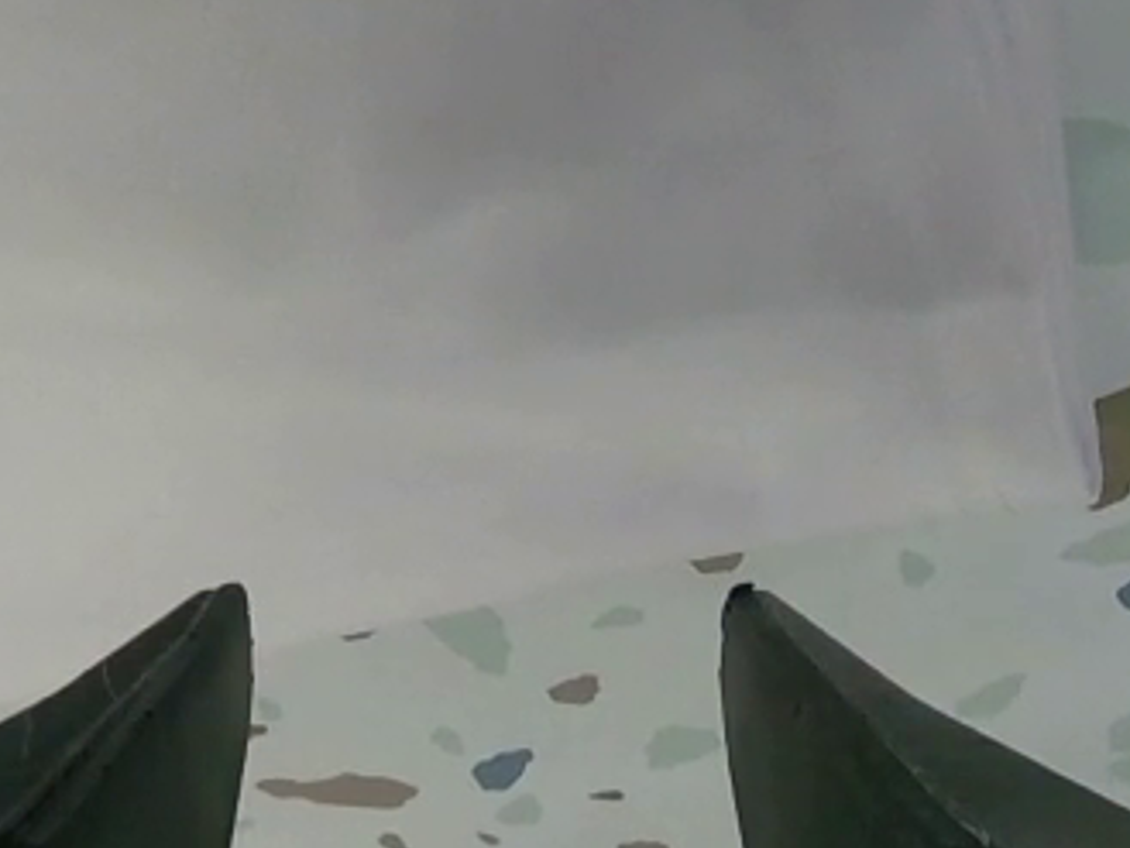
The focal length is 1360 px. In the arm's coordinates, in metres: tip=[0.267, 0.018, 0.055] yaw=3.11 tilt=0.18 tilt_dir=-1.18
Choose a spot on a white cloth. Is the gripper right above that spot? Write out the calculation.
White cloth: pixel (403, 121)
Going straight down, the gripper lands at: (511, 342)
Error right in the image ~ -0.013 m
Error up in the image ~ 0.034 m
Image right, in the arm's axes = (cos(yaw), sin(yaw)) = (cos(3.11), sin(3.11)) = (-1.000, 0.032)
Image up, in the arm's axes = (-sin(yaw), cos(yaw)) = (-0.032, -1.000)
Move = error right * image right + error up * image up = -0.013 * (-1.000, 0.032) + 0.034 * (-0.032, -1.000) = (0.012, -0.034) m
Target = tip + move = (0.267, 0.018) + (0.012, -0.034) = (0.279, -0.016) m
Length of the move = sqrt(0.012**2 + (-0.034)**2) = 0.036 m
Lined up (within 0.02 m)? 0.036 >= 0.02, so no
